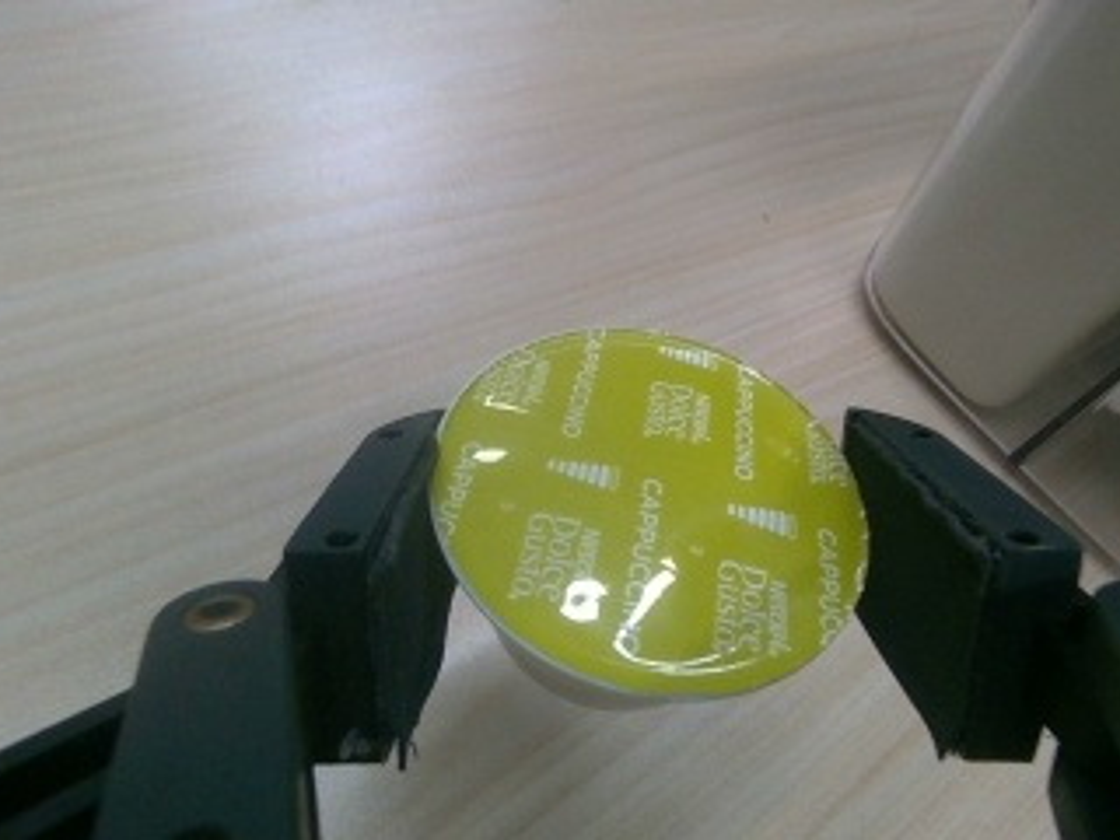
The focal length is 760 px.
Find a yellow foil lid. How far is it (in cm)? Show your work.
Location: (645, 502)
Edges: (432, 512), (862, 512)
Span in pixels = 862 - 432 = 430 px
Physical span ≈ 4.8 cm
Depth = focal length × physical span / span in pixels = 760 × 4.8 / 430 = 8.5 cm
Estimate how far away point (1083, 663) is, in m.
0.066
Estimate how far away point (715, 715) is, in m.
0.149
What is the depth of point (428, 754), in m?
0.134
